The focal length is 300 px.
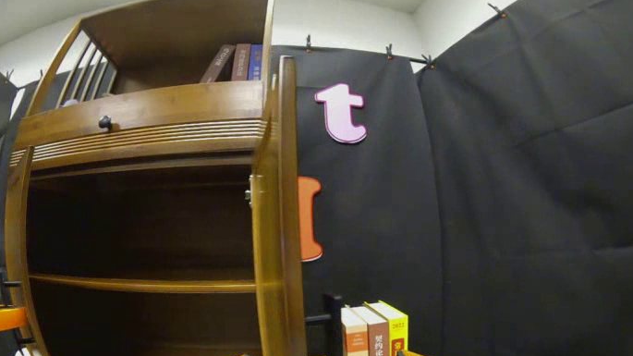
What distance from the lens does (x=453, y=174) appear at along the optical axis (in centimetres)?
105.0

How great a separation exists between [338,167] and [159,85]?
0.712 m

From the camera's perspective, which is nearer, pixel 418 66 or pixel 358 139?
pixel 358 139

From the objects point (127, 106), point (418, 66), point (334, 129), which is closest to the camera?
point (127, 106)

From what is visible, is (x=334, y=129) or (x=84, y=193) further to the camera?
(x=334, y=129)

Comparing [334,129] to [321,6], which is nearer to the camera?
[334,129]

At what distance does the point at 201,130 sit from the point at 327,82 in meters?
0.833

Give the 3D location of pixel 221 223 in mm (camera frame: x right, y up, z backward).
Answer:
(-266, -138, -780)

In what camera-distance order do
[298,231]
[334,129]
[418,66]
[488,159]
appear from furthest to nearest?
[418,66] > [334,129] > [488,159] > [298,231]

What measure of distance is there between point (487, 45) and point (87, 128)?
1270mm

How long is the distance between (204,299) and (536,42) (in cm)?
140.2

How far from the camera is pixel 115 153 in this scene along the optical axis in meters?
0.417

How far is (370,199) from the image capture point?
1021 millimetres

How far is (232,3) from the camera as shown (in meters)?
0.664

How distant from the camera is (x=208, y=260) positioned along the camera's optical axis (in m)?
0.750

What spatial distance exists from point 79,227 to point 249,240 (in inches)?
20.02

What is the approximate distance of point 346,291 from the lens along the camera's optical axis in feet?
2.988

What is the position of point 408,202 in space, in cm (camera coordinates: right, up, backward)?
(33.8, -9.4, -103.6)

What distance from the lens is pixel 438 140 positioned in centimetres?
115.4

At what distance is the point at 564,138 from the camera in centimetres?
60.8

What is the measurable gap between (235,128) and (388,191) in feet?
2.337

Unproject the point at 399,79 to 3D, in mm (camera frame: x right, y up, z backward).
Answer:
(370, 519, -1237)

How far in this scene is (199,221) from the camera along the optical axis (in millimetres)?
775
